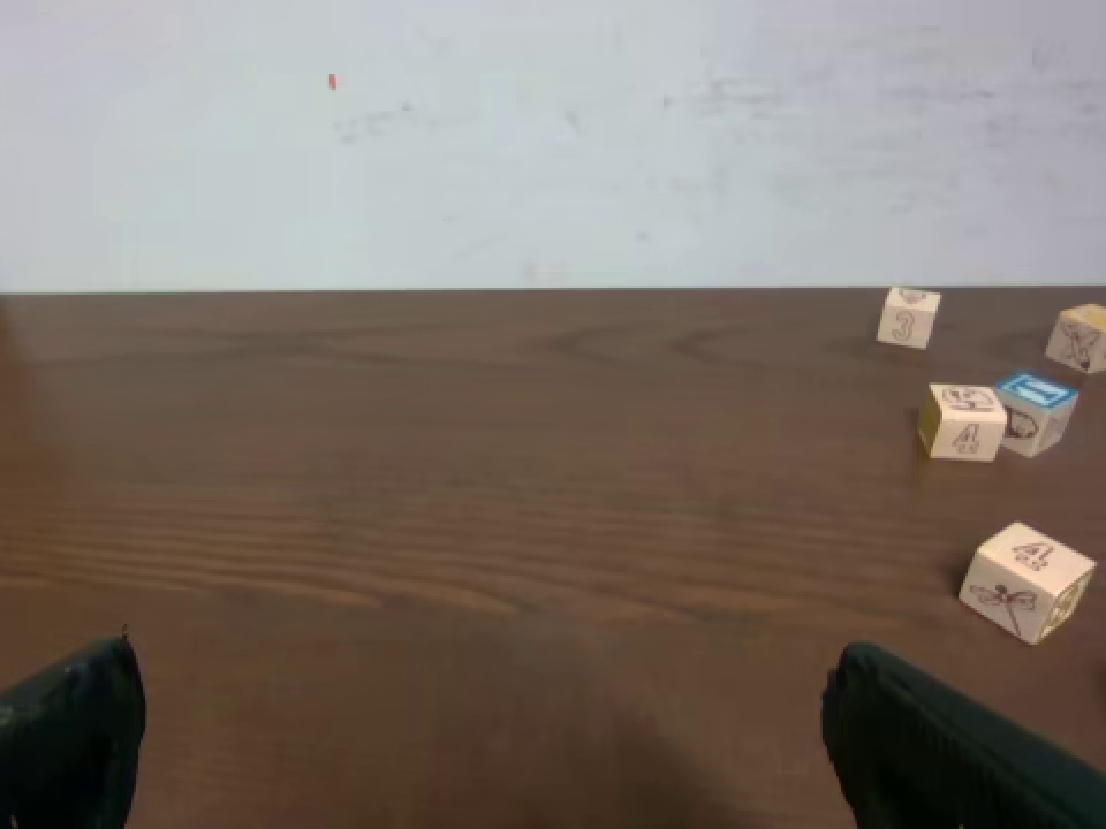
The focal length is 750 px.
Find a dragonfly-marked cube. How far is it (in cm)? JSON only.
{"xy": [1028, 574], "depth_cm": 28.1}
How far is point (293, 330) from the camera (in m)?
0.581
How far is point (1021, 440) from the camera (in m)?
0.387
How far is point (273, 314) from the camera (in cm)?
61.0
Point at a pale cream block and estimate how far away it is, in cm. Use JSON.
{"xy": [1091, 337], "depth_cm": 44.4}
